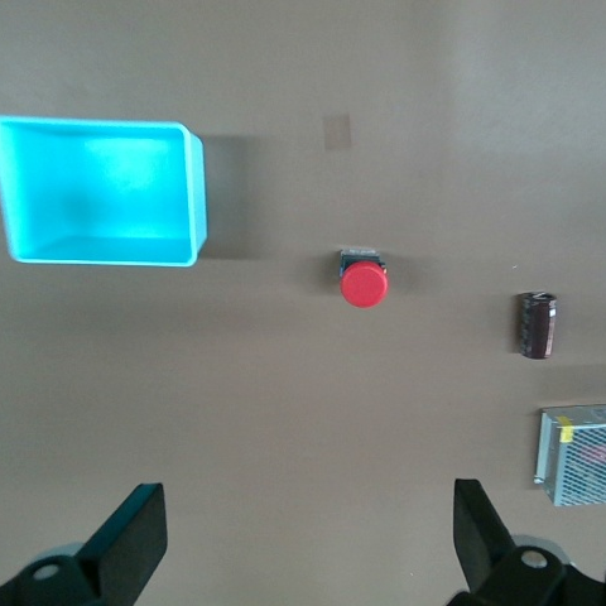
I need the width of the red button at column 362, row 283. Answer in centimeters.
approx. 3.9 cm
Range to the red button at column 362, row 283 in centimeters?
approx. 41.3 cm
